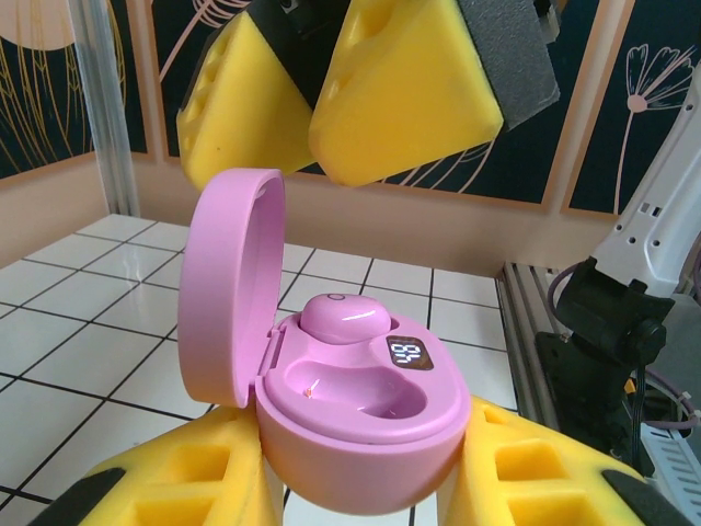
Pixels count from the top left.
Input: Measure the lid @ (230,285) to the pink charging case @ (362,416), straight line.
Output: They're about 2.8 cm apart.
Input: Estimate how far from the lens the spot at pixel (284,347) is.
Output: 8.7 cm from the camera.
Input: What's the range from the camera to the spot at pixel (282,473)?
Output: The spot at pixel (282,473) sits about 7.1 cm away.
